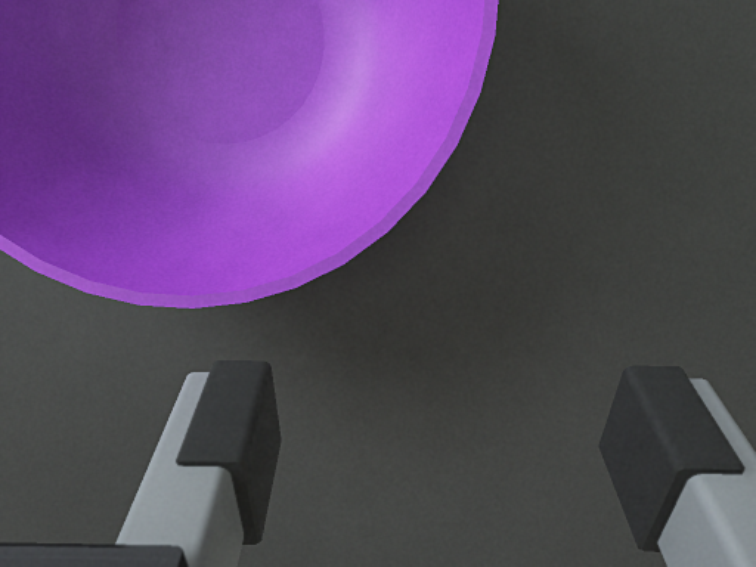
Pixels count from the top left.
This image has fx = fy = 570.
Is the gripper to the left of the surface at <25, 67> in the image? no
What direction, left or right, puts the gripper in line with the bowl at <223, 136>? left
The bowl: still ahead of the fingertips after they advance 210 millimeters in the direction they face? no
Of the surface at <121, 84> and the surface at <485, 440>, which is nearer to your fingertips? surface at <485, 440>
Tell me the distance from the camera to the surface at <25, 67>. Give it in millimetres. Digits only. 152
